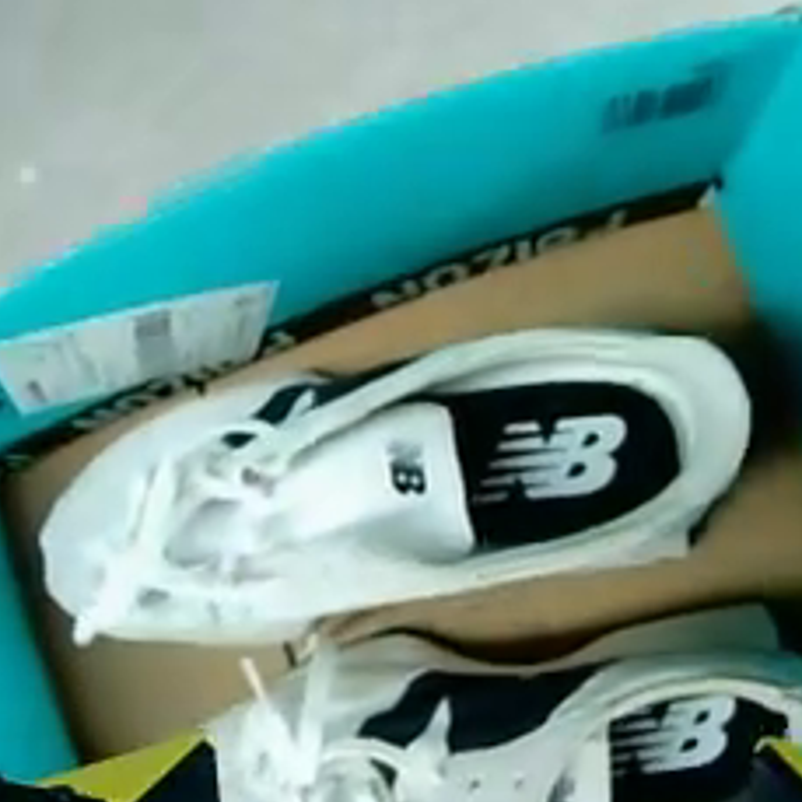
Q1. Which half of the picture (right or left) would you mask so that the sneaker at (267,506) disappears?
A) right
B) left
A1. B) left

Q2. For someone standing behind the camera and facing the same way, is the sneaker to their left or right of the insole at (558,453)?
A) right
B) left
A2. B) left

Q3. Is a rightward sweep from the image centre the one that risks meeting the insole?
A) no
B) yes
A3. B) yes

